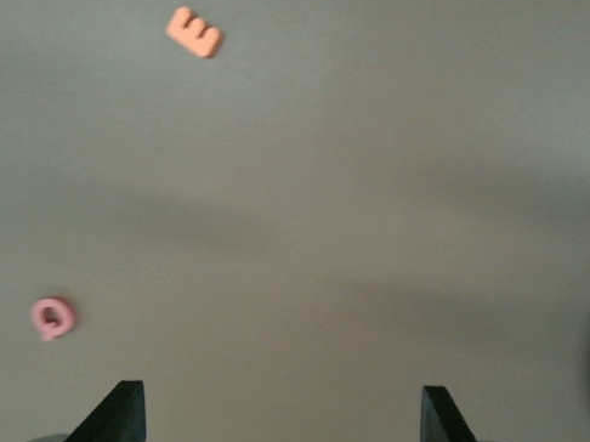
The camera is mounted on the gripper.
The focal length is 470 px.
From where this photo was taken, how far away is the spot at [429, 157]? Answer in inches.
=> Depth: 12.4in.
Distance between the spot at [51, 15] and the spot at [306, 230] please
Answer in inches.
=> About 9.2in, straight-line.
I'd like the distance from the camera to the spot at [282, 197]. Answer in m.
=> Around 0.337m.
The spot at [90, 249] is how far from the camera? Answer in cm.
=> Approximately 37.2cm.
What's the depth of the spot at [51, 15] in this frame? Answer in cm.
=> Looks like 33.6cm.
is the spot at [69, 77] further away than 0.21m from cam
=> Yes.
